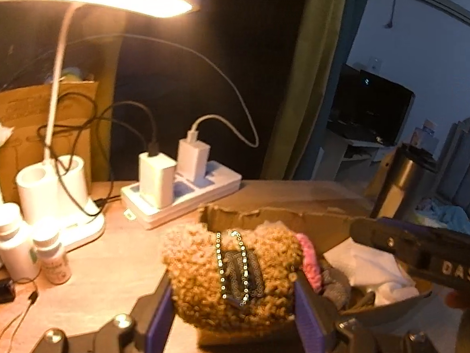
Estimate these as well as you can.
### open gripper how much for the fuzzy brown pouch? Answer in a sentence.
The estimated width of the fuzzy brown pouch is 56 mm.

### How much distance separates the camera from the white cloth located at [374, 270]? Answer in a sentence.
Along the camera's viewing axis, the white cloth located at [374, 270] is 243 mm out.

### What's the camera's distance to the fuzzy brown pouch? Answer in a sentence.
The fuzzy brown pouch lies at roughly 116 mm from the camera.

